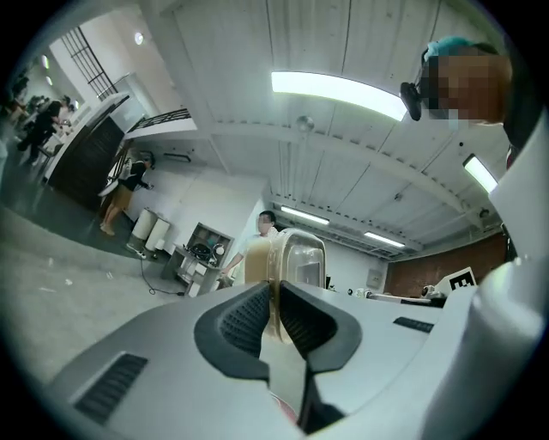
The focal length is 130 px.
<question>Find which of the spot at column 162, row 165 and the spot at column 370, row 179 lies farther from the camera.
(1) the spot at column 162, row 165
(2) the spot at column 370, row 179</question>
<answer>1</answer>
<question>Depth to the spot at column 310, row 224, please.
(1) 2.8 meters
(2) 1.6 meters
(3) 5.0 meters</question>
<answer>3</answer>
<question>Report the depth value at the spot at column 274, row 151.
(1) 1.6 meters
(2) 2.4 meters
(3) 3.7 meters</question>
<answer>2</answer>
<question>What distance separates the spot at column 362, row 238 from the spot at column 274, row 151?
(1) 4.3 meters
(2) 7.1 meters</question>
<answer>1</answer>
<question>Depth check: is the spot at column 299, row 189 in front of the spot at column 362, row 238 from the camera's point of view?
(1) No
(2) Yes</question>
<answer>2</answer>
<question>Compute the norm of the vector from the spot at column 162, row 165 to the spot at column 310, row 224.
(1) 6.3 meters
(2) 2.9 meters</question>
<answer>1</answer>
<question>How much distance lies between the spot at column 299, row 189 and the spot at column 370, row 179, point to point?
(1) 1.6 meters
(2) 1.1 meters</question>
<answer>1</answer>
